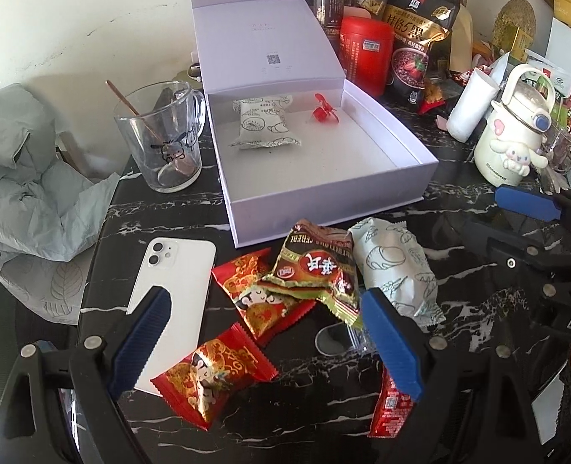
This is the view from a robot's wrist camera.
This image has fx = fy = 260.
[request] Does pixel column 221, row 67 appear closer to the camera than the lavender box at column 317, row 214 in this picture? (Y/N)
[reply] N.
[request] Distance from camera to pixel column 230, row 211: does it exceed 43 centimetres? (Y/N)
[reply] N.
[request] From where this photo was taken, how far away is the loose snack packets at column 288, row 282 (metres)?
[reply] It's roughly 0.173 metres from the lens.
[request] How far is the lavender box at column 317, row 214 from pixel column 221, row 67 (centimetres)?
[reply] About 26.6 centimetres, straight-line.
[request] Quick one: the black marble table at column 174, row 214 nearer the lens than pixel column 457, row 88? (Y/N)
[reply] Y.
